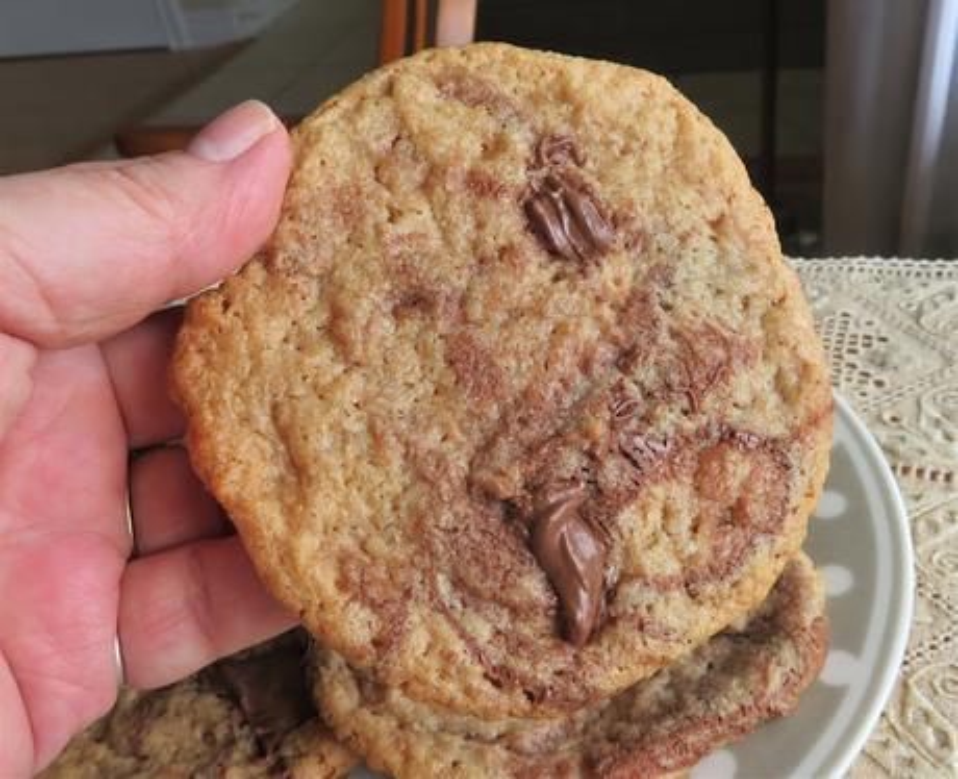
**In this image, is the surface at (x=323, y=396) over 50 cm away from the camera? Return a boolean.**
False

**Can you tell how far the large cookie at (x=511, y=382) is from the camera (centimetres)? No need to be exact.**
Approx. 23 cm

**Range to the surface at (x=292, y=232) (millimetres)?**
Approx. 238 mm

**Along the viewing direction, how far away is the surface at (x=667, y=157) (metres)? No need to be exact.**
Approx. 0.24 m

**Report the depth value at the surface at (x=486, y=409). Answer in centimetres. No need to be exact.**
Approx. 23 cm

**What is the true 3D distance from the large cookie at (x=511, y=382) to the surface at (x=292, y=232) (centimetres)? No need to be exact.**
Approx. 4 cm

